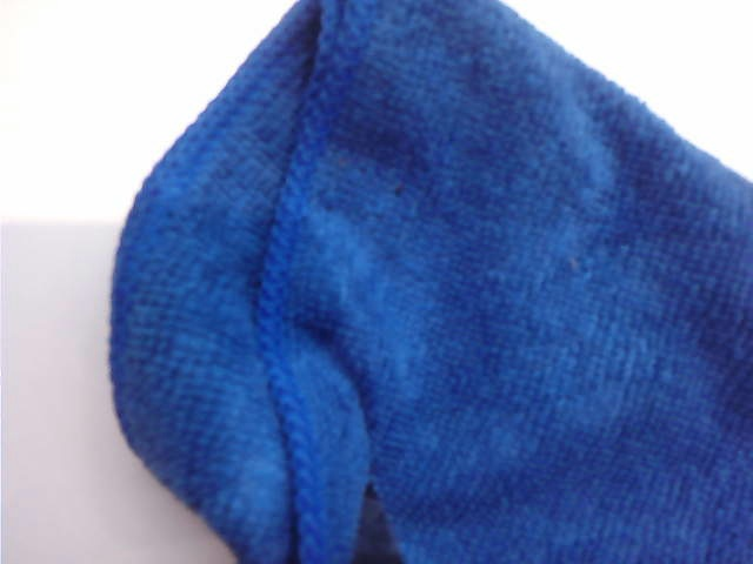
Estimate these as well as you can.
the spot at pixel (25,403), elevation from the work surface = 0 mm
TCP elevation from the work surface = 15 mm
